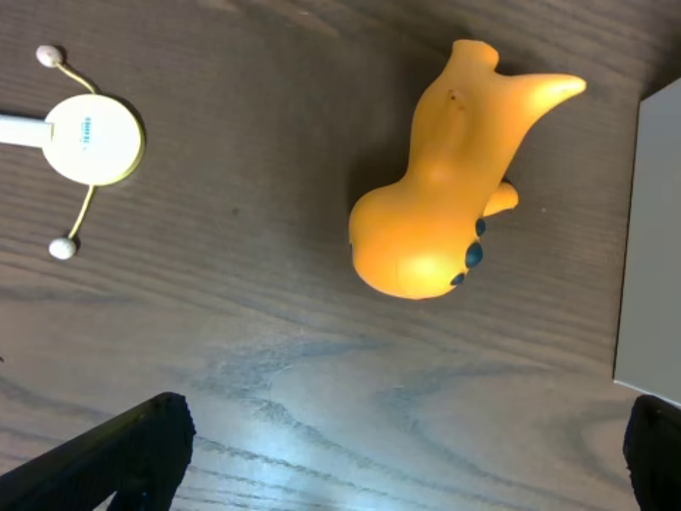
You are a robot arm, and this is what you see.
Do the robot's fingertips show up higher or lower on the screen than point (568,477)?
higher
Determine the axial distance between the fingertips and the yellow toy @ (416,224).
around 133 millimeters
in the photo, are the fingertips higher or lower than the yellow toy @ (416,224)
lower
